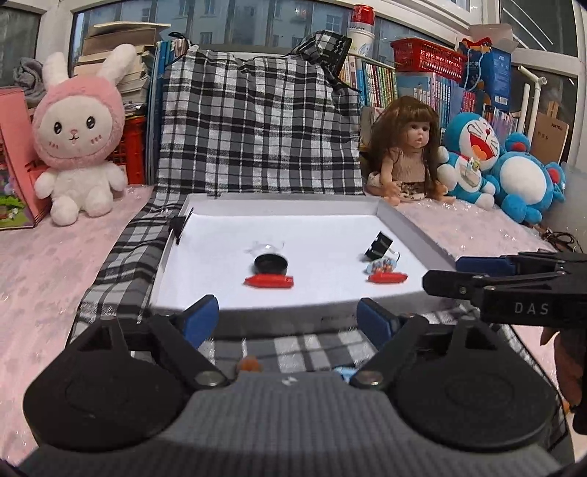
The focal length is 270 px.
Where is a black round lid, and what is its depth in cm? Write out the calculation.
Location: (274, 264)
Endpoints: (254, 263), (287, 264)
Size in pixels = sqrt((287 - 254)**2 + (264 - 263)**2) = 33 px
Physical size ~ 3.3 cm
Depth = focal length * physical size / size in pixels = 270 * 3.3 / 33 = 27.0 cm
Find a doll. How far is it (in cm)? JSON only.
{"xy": [402, 153], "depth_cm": 52.2}
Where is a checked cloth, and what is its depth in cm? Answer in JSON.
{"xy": [257, 124], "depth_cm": 47.0}
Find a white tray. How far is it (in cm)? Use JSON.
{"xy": [323, 234], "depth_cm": 36.3}
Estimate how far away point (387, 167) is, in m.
0.530
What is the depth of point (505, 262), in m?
0.173
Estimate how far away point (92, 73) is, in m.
0.359
